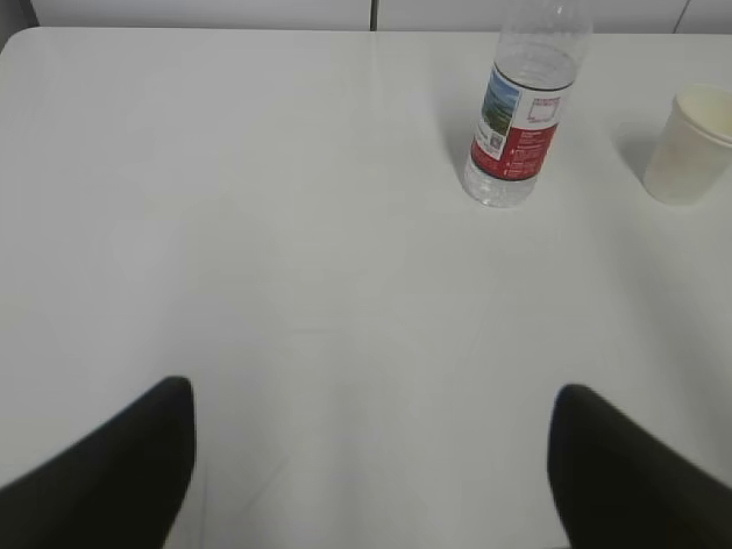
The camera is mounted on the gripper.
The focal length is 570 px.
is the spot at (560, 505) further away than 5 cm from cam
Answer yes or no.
Yes.
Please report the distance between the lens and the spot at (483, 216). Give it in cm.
Roughly 48.6 cm.
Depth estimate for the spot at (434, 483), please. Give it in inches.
Roughly 13.4 in.
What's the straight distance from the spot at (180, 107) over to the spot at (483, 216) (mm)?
Roughly 309 mm.
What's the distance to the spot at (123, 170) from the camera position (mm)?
Roughly 492 mm.
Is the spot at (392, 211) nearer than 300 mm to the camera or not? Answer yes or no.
No.
